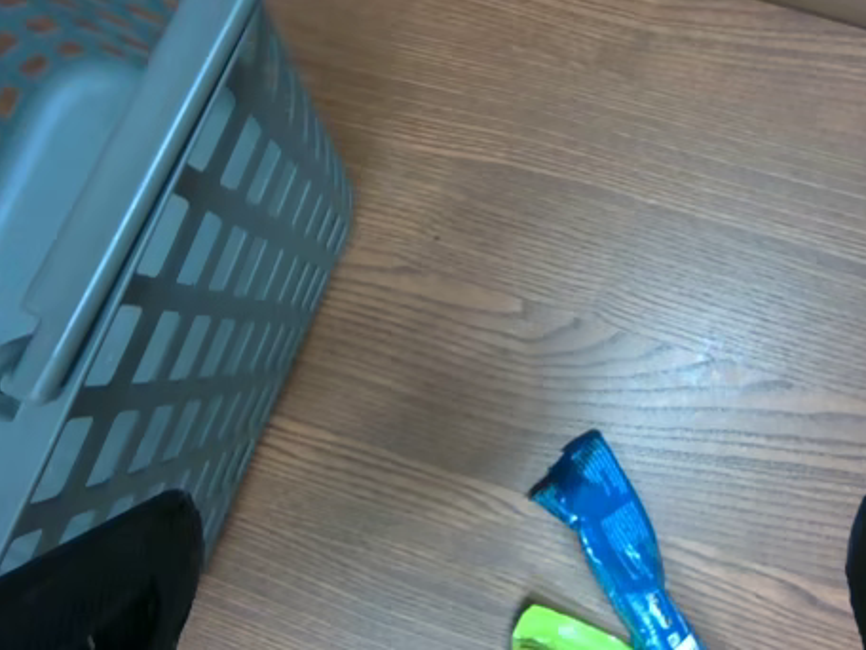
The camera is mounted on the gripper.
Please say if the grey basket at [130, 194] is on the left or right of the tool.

left

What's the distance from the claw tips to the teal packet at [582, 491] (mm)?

299

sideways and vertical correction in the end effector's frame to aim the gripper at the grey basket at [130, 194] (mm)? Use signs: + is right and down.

[-94, -31]

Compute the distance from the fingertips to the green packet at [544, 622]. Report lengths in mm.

336

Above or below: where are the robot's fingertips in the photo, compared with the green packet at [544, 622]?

above

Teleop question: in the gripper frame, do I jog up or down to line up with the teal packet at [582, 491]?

down

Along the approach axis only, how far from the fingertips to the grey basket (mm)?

76

